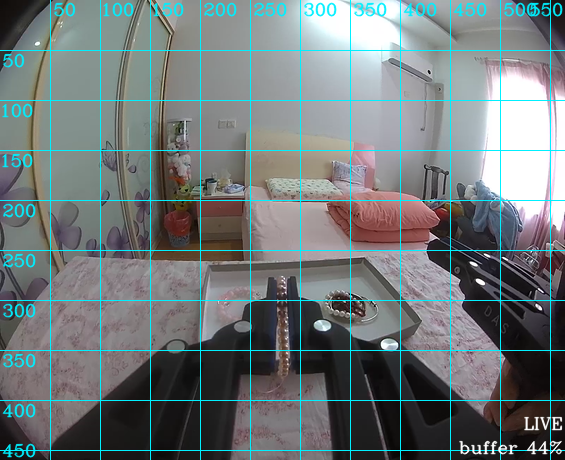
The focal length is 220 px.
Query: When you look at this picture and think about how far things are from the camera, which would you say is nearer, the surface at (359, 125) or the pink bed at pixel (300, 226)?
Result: Checking the surface at (359, 125) against the pink bed at pixel (300, 226), the one with less depth is the pink bed at pixel (300, 226).
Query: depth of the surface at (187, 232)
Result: In camera coordinates, the surface at (187, 232) has a depth of 189.2 centimetres.
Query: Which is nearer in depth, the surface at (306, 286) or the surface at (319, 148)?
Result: Between the surface at (306, 286) and the surface at (319, 148), the one more in the foreground is the surface at (306, 286).
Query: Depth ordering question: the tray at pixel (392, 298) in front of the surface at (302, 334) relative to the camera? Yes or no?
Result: No
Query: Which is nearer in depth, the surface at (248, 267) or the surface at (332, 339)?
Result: Between the surface at (248, 267) and the surface at (332, 339), the lens is nearest to the surface at (332, 339).
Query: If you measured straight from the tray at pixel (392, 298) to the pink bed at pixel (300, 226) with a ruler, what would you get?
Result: Measured point to point, the tray at pixel (392, 298) and the pink bed at pixel (300, 226) are 108.7 centimetres apart.
